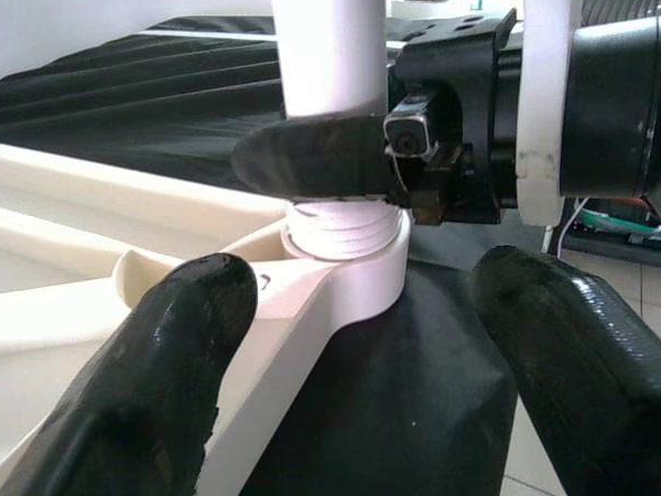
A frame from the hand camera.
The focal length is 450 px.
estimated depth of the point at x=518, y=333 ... 8.0 cm.
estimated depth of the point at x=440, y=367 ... 19.5 cm.
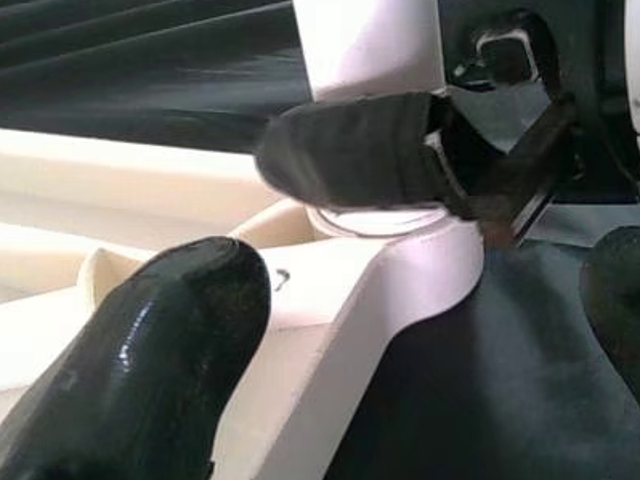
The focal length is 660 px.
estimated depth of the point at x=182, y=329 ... 7.2 cm.
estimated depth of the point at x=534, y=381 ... 20.0 cm.
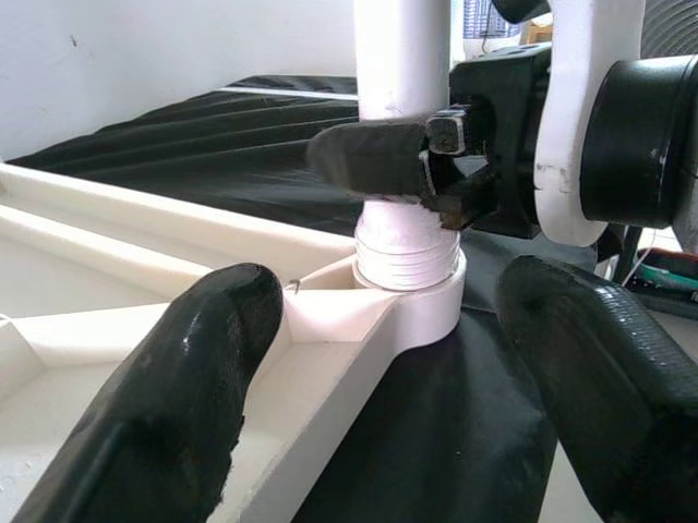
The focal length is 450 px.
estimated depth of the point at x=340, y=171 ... 16.8 cm.
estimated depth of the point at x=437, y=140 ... 13.3 cm.
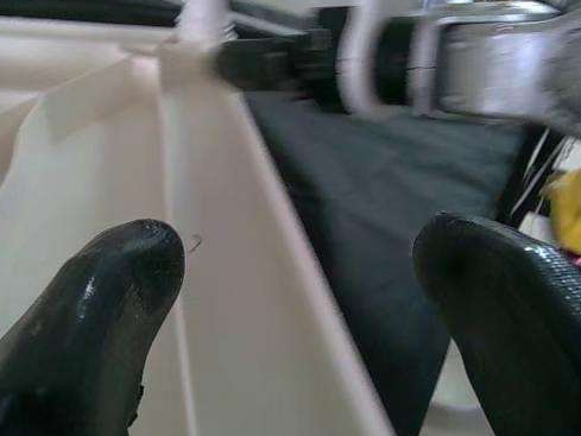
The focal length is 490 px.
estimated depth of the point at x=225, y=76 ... 28.5 cm.
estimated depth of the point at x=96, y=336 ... 6.1 cm.
